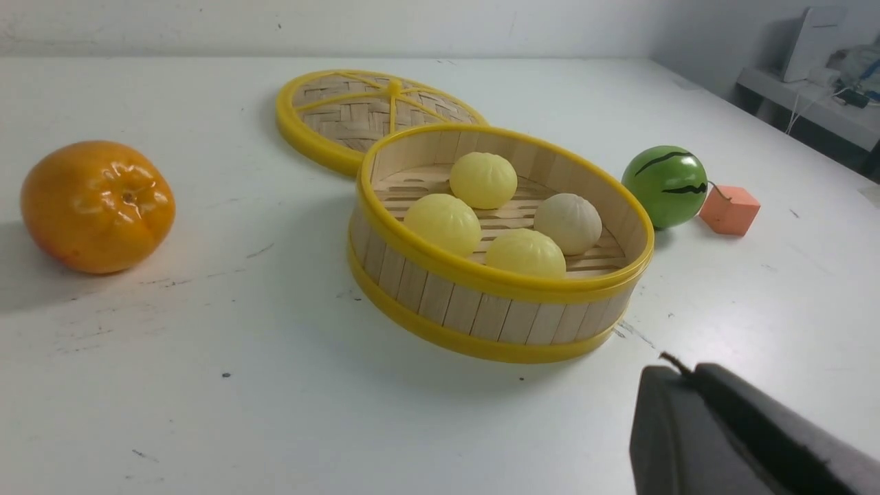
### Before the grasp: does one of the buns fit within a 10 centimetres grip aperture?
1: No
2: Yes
2

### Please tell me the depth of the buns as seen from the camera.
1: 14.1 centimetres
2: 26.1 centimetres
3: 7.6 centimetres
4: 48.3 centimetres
4

